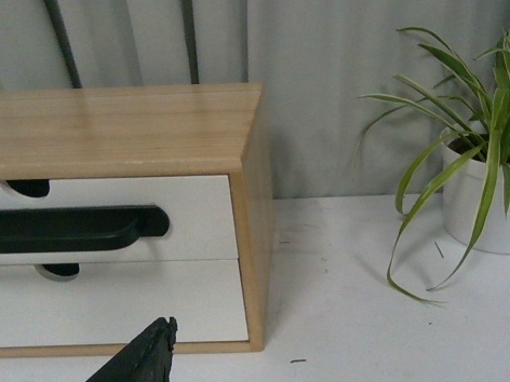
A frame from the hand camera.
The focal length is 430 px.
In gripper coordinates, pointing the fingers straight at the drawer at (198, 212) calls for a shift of 8.6 centimetres left and 9.4 centimetres down.
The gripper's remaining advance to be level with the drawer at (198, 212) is 22.6 centimetres.
